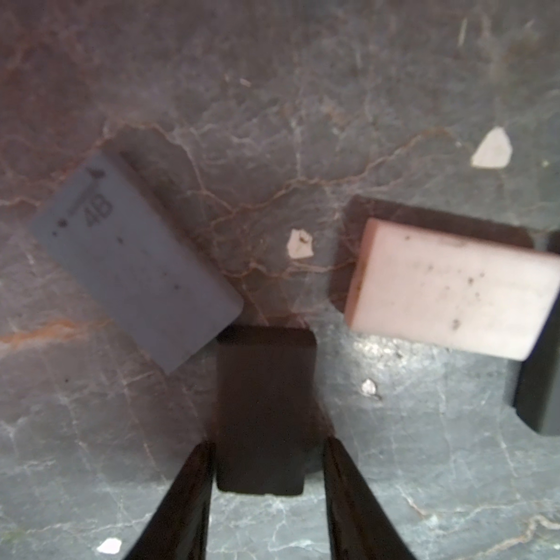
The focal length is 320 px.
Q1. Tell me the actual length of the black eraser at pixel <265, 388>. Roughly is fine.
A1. 5 cm

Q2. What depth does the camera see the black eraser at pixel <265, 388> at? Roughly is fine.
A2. 8 cm

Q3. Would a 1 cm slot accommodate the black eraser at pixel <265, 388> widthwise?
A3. no

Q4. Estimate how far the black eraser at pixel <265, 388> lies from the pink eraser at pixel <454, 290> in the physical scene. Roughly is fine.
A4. 5 cm

